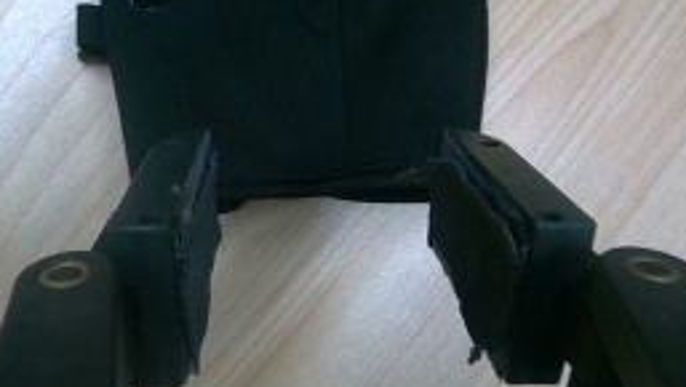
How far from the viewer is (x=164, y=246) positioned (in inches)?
2.97

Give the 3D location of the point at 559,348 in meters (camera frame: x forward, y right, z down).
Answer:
(0.085, 0.030, 0.022)

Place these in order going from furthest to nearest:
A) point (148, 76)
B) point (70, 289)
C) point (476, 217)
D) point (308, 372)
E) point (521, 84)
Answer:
point (521, 84), point (308, 372), point (148, 76), point (476, 217), point (70, 289)

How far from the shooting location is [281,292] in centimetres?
14.1

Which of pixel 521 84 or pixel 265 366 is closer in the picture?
pixel 265 366

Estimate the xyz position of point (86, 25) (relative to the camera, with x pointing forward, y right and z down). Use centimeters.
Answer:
(13.3, -6.2, -4.1)

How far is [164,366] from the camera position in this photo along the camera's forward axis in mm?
81

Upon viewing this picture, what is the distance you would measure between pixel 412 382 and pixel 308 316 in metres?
0.031

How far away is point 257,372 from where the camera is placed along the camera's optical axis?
13.8cm

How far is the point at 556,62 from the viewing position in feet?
0.542

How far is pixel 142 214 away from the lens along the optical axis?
0.077 m

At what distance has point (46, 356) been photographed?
58mm

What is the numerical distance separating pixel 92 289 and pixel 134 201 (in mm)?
17

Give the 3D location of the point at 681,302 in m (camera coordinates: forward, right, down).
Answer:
(0.070, 0.039, 0.013)

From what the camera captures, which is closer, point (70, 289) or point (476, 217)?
point (70, 289)

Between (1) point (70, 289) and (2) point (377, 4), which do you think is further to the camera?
(2) point (377, 4)

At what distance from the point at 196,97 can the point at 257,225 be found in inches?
1.44

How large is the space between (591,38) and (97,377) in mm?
159

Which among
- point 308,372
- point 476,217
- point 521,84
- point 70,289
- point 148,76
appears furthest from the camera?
point 521,84

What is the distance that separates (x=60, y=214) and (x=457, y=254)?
92mm

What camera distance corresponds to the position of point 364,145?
13.0 centimetres

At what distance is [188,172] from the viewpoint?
0.295ft

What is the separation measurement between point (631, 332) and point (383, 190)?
0.071 m
